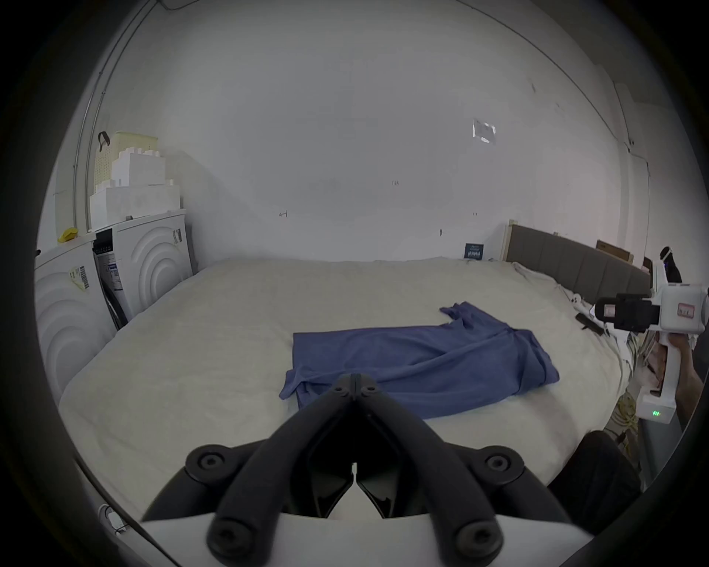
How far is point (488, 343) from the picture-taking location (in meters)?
0.458

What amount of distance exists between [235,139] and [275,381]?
4.168ft

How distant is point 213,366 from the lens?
36.4 cm

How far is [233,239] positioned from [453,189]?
1.417 meters

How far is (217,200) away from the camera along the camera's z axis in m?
1.012

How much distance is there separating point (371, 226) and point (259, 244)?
2.212 ft

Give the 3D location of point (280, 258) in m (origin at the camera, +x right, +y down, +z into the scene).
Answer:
(-0.431, -0.146, 1.157)

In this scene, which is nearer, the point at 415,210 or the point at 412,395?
the point at 412,395

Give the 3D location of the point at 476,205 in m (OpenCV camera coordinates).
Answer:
(0.848, -0.549, 1.237)

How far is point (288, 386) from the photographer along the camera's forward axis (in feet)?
1.123

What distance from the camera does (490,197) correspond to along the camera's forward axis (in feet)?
4.015

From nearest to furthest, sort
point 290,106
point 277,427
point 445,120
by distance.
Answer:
point 277,427, point 290,106, point 445,120

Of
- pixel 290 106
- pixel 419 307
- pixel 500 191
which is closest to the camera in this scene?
pixel 419 307

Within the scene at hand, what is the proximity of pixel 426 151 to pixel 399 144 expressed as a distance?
179 millimetres

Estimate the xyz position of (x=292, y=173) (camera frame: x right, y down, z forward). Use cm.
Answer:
(-34.9, -61.5, 103.0)

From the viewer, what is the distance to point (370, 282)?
85.2 cm

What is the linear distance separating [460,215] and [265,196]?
1.231m

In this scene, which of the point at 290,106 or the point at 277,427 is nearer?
the point at 277,427

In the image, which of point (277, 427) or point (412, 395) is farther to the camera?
point (412, 395)

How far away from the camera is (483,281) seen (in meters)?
0.903

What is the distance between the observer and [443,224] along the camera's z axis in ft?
4.136

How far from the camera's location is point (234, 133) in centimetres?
87.5

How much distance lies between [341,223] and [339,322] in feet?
2.502
